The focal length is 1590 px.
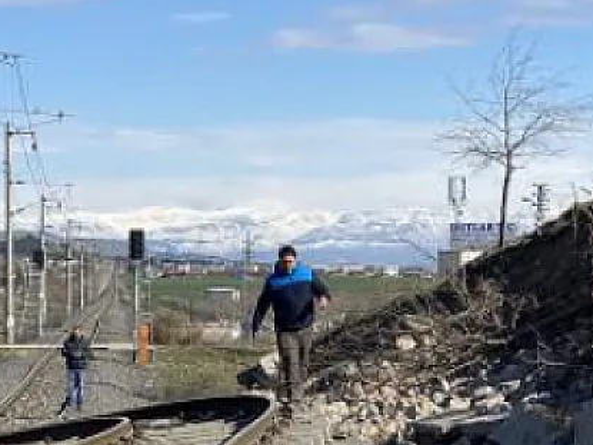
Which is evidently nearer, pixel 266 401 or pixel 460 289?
pixel 266 401

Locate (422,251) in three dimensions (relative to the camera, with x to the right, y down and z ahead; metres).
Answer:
(2.88, 0.67, 37.41)

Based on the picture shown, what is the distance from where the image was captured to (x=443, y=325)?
2573cm

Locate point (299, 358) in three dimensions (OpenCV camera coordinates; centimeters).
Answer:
(4, 174, 2052)

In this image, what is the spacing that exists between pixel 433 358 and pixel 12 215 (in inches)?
1823

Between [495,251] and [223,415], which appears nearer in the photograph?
[223,415]

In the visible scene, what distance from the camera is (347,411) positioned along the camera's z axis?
20.7 m

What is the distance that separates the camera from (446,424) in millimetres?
18121

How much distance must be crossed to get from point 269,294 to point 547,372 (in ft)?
12.3

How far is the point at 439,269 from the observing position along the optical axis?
40.7m

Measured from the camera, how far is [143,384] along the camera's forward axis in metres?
39.0

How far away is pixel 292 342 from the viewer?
20188mm

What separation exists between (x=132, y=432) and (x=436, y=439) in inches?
159

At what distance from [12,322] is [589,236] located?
4253cm

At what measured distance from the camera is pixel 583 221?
2797 centimetres

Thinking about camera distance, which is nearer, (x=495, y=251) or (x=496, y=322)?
(x=496, y=322)

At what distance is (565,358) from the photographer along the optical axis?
20713 mm

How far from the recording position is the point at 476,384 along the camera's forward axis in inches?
852

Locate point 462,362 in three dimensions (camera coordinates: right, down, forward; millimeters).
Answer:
(2387, 2035, 23451)

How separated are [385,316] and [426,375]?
8.02 m

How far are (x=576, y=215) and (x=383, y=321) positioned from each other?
4.54 m
